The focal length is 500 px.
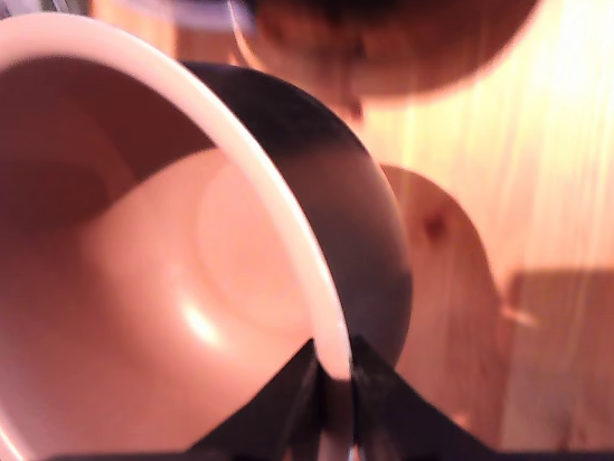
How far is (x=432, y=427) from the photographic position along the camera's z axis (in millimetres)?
85

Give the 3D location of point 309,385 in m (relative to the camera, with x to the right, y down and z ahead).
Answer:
(0.000, 0.032, 0.103)

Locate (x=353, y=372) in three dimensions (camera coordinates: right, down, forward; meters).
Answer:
(0.010, 0.031, 0.111)

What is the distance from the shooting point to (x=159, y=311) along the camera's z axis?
22.1 centimetres

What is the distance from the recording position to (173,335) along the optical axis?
0.22m

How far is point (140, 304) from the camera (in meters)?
0.22

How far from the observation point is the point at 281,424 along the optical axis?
0.09 m

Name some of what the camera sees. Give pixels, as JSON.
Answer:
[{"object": "pot", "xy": [153, 261]}]

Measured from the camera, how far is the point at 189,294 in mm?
224

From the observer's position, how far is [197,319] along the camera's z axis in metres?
0.22

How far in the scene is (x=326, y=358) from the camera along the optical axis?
0.376 feet
